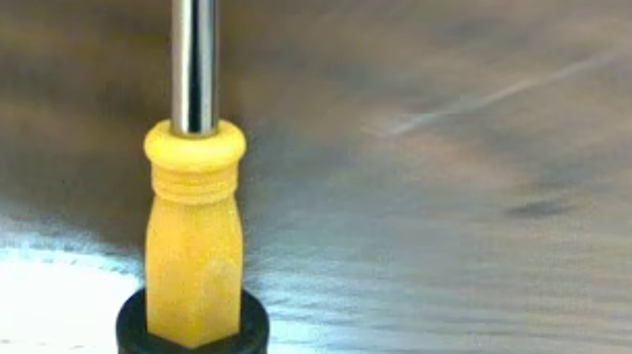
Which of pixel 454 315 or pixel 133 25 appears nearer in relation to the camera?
pixel 133 25

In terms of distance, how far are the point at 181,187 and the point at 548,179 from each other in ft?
0.267

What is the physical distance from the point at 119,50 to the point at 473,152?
0.067 meters

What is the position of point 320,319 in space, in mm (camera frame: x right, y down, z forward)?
(0, 28, 136)

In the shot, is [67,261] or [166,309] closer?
[166,309]

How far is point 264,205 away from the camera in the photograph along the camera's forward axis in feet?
0.406

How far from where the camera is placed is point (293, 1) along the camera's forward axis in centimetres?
11.1

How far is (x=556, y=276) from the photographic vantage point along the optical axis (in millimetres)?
145

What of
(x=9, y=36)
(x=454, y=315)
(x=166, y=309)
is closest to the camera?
(x=166, y=309)

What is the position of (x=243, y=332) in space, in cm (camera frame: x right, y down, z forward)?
(-0.9, 1.9, 8.4)

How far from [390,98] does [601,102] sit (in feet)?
0.130

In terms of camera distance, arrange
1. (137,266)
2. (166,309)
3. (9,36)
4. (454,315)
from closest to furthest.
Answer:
(166,309), (9,36), (137,266), (454,315)

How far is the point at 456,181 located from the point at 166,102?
0.056 meters

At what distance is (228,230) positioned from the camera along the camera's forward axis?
82mm

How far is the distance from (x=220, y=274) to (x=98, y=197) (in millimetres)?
44

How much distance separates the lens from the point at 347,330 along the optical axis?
0.138 m

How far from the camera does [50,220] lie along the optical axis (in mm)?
115

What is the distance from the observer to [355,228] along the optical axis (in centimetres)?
13.0

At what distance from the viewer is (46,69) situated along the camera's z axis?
105 mm

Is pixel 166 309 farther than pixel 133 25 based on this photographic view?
No

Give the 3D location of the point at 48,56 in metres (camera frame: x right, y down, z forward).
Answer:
(-0.044, -0.020, 0.104)

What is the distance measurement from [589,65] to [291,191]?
5.7cm

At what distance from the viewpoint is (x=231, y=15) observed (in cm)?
10.9
